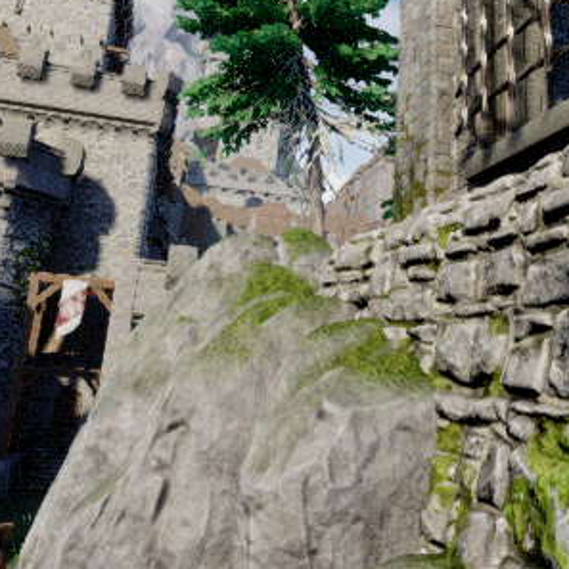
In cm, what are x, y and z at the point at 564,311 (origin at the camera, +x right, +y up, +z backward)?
(153, -12, -337)

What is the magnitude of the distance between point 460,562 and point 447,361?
1.35m

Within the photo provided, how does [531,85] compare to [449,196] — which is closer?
[531,85]

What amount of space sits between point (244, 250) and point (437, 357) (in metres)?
7.01

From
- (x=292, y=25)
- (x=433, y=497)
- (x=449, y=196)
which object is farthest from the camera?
(x=292, y=25)

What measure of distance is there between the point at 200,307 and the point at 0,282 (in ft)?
80.1

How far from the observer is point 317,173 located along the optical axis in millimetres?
12626

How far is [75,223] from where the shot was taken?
3573cm

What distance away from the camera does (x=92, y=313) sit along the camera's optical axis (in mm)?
35491

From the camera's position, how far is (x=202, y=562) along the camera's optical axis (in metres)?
4.98

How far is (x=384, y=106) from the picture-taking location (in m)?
12.7

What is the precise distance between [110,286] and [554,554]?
95.7 ft

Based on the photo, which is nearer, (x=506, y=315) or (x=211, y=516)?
(x=506, y=315)

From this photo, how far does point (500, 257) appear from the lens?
4.18 meters

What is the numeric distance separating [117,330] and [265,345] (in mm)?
24719

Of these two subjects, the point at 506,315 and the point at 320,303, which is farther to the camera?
the point at 320,303

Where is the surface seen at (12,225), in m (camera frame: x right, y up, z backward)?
(-13.88, 3.25, -31.58)

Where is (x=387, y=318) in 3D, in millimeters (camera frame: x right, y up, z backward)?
(967, -278, -5796)

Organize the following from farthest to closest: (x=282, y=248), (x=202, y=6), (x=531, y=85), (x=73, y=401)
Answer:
(x=73, y=401) > (x=202, y=6) > (x=282, y=248) > (x=531, y=85)

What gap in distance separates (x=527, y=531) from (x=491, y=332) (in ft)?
4.20

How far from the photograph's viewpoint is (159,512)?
5.30 m

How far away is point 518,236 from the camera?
4.08 meters

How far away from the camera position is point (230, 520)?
473 centimetres
